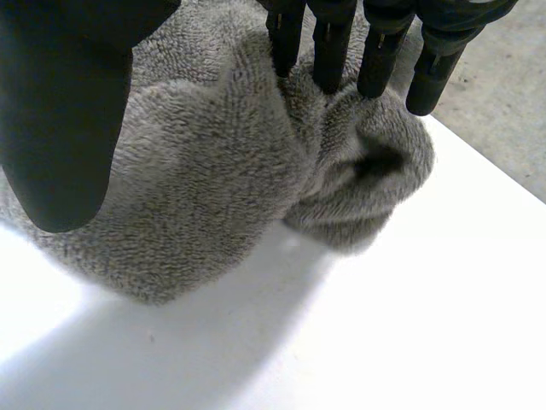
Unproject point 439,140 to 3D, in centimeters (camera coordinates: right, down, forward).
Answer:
(29.0, -10.5, 57.2)

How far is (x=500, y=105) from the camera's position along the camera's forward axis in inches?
22.53

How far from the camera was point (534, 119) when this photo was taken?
1.811 ft

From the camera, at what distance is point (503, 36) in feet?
1.77

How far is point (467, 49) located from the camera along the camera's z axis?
1.881 feet

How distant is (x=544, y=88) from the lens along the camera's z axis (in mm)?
533

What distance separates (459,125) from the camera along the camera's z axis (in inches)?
24.37

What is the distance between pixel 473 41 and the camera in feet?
1.85

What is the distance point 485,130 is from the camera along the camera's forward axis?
0.60 metres

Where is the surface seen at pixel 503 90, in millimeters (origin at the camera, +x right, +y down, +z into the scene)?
(396, -188, 564)

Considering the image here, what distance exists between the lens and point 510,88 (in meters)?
0.56

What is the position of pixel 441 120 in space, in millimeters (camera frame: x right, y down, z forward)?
(324, -154, 632)
